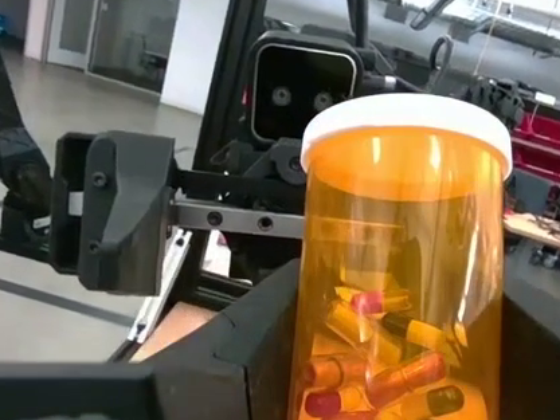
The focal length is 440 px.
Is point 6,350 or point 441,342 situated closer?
point 441,342

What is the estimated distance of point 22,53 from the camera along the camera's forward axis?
17.833 feet

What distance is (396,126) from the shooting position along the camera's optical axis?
7.9cm

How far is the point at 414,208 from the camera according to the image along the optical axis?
7.7cm

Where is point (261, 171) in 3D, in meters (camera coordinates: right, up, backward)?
(-0.008, 0.017, -0.195)

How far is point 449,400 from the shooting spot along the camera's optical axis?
2.78 inches

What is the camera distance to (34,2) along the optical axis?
523.4 centimetres

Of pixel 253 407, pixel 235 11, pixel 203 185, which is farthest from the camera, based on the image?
pixel 235 11

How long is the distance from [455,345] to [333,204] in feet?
0.111

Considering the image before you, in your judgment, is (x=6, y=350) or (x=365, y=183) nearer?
(x=365, y=183)

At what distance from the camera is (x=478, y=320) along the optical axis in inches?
2.92

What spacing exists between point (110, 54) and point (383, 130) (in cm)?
588.3

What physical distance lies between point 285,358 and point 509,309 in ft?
0.138

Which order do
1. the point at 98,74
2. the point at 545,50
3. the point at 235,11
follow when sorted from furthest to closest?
the point at 98,74, the point at 545,50, the point at 235,11

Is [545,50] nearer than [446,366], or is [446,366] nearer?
[446,366]

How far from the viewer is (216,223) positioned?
0.609 ft

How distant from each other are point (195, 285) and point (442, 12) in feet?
15.776

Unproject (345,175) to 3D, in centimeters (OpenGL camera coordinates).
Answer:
(1.3, 0.7, -8.3)

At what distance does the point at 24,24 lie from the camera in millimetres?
5297

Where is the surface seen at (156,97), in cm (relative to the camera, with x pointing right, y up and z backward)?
(-145.1, 135.3, -540.7)

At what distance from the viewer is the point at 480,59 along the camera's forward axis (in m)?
4.414

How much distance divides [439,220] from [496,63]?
5.124 metres

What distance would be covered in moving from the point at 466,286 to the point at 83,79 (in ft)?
19.728
